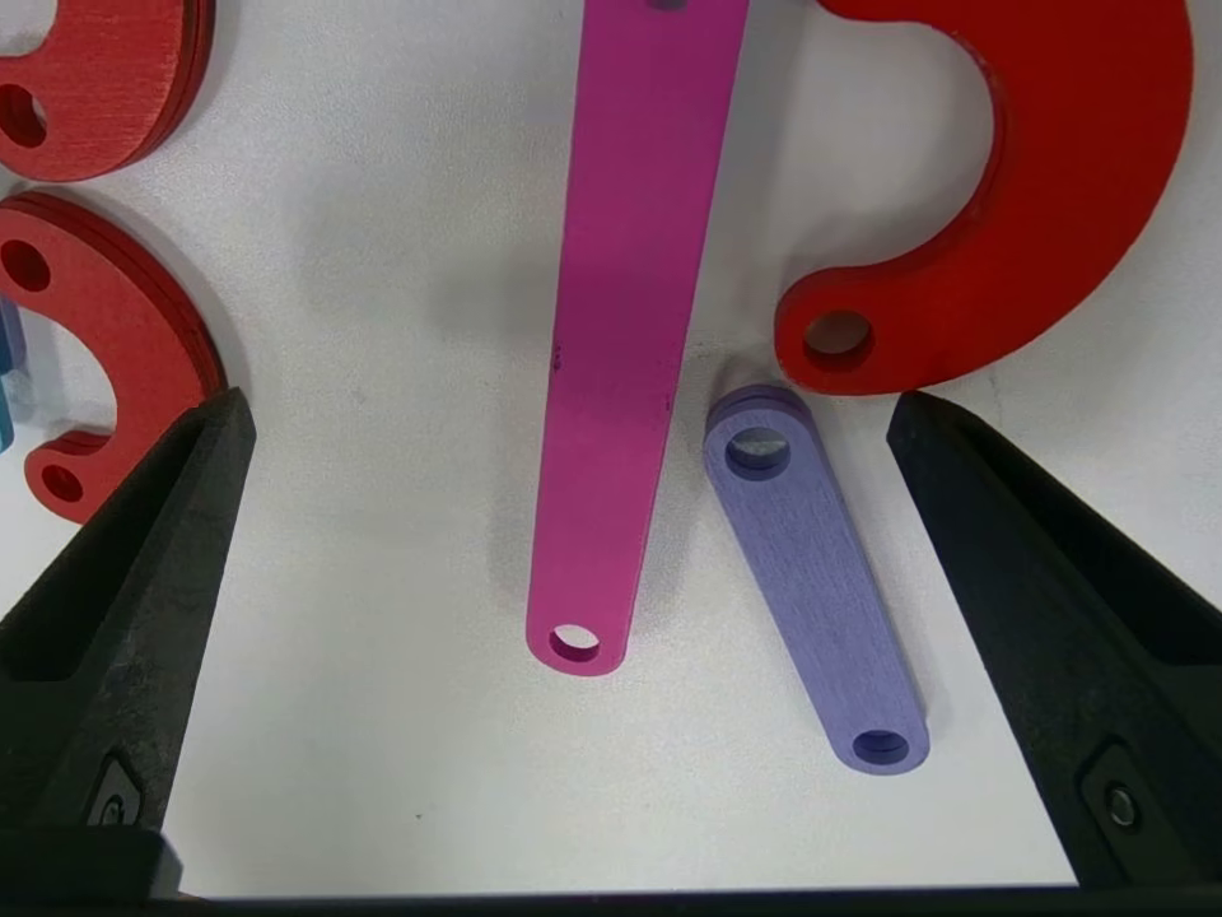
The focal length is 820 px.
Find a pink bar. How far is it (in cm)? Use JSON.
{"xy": [626, 330], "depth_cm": 12.2}
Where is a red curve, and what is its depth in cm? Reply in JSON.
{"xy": [1046, 217], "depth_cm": 10.4}
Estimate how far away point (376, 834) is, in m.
0.232
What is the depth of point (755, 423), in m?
0.131
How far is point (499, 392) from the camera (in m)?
0.147
